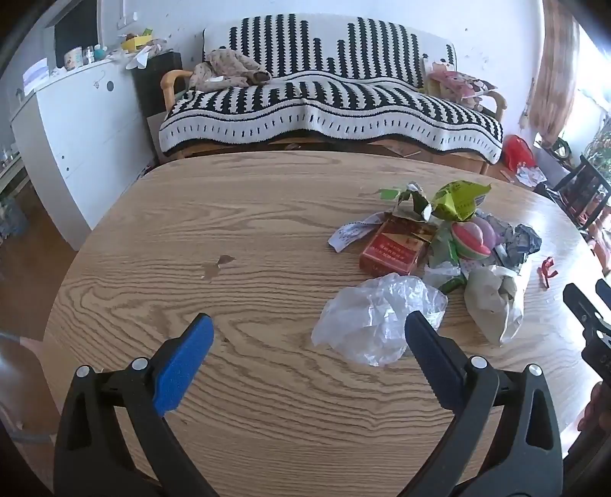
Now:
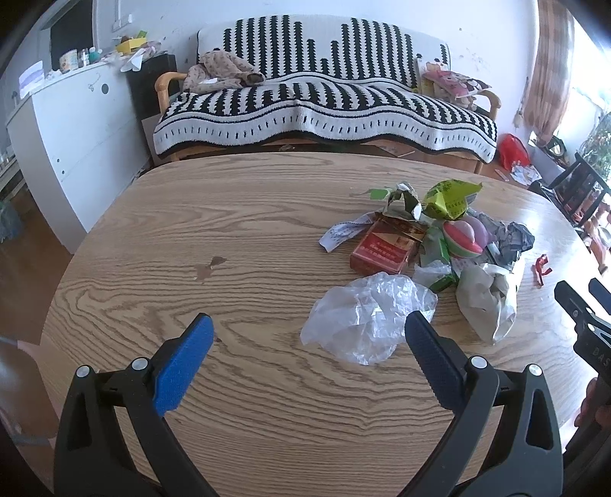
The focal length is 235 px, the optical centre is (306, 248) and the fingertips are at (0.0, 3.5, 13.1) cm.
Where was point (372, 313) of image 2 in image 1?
[385, 314]
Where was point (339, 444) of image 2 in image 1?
[346, 446]
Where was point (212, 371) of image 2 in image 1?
[219, 371]
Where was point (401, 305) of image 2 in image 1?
[412, 307]
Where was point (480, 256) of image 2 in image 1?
[488, 258]
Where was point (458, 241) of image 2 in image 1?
[466, 243]
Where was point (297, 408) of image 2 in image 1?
[304, 410]
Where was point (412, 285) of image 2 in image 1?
[423, 287]
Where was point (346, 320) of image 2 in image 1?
[359, 322]
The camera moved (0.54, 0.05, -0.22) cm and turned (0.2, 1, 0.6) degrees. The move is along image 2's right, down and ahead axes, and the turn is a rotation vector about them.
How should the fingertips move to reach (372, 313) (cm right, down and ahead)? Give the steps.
In image 1: (385, 314)
Lens distortion: small
With the camera's turn undone = (385, 314) rotated by (-0.2, -1, -0.6) degrees = (381, 314)
Shift in x = 381 - 372 = 9 px, too small to triangulate
Depth by eye: about 14.5 cm
Right of the camera: about 4.3 cm
Down from the camera: about 4.2 cm
From the fingertips = (right, down, depth) - fingertips = (4.3, 4.2, 14.5) - (0.0, 3.5, 13.1) = (4.3, 0.7, 1.4) cm
Between the fingers? maybe
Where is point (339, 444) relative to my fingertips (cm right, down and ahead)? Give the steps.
In image 1: (346, 446)
Lens distortion: too large to triangulate
Depth by eye: about 13.8 cm
Right of the camera: about 2.6 cm
Down from the camera: about 15.7 cm
From the fingertips = (right, down, depth) - fingertips = (2.6, 15.7, 13.8) - (0.0, 3.5, 13.1) = (2.6, 12.2, 0.7) cm
Between the fingers? no
